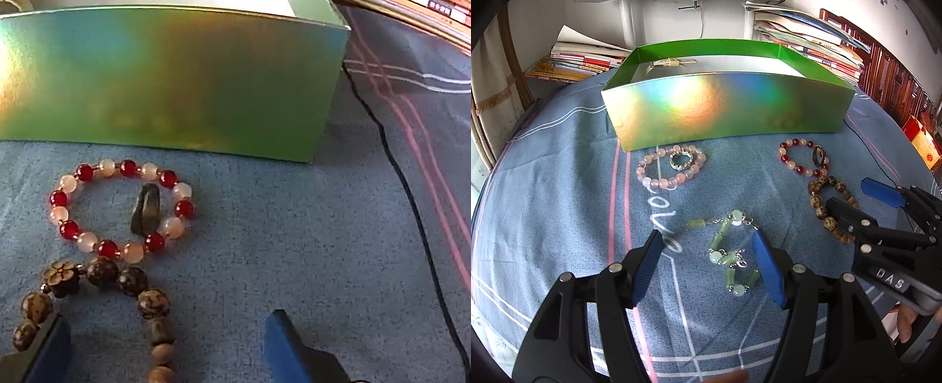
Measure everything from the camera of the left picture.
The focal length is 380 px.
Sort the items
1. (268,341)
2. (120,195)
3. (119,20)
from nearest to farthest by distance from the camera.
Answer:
(268,341), (119,20), (120,195)

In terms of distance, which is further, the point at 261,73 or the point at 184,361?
the point at 261,73

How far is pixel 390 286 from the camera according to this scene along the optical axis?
0.14 metres

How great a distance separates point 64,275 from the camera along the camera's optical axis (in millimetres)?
119

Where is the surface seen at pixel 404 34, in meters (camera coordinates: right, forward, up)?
(0.166, 0.313, 0.150)

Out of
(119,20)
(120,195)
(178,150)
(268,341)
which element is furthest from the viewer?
(178,150)

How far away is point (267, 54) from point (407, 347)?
12.3 centimetres

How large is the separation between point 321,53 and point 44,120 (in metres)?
0.13

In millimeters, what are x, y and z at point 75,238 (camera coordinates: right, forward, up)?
(-61, 135, -18)

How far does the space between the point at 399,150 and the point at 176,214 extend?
134mm

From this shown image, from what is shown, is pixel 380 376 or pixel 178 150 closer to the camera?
pixel 380 376

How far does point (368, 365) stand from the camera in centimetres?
11.7

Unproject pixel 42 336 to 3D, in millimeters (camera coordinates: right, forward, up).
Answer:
(-50, 84, -38)

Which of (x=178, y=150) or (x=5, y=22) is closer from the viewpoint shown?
(x=5, y=22)

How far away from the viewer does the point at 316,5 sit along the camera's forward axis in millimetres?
175

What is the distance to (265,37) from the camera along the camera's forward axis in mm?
136

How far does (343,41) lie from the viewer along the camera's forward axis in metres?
0.14

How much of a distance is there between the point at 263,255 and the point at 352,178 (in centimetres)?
6.9

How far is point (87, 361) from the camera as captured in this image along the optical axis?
4.16 inches

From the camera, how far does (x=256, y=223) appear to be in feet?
0.51

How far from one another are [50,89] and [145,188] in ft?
0.21

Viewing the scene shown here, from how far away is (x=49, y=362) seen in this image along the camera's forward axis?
0.08 meters

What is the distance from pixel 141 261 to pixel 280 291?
53mm
